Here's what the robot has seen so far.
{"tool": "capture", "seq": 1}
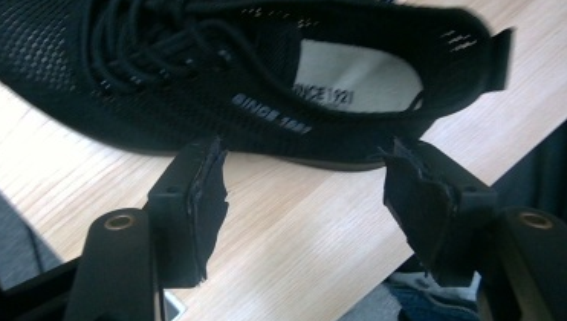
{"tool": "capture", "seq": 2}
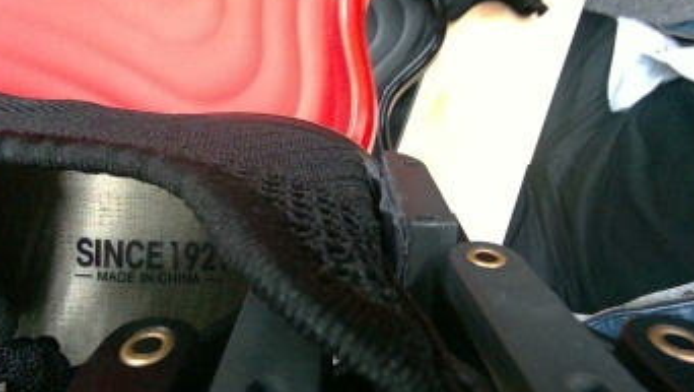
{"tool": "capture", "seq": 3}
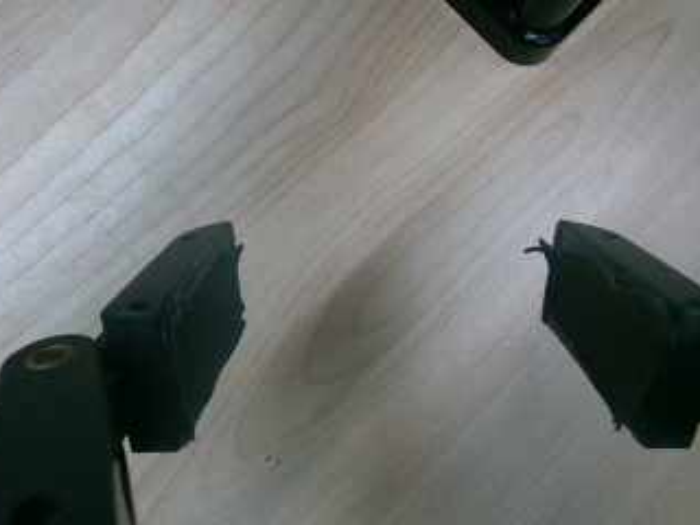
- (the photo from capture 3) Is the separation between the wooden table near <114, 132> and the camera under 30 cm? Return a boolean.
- True
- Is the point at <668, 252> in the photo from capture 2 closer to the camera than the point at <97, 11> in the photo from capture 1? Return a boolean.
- False
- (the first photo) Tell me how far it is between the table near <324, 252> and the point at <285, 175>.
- Approx. 6.3 cm.
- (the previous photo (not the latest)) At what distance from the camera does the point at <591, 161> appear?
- Approx. 54.5 cm.
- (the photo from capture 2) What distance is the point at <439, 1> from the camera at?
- Approx. 45.2 cm.
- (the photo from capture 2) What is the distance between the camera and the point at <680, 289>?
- Approx. 42.7 cm.
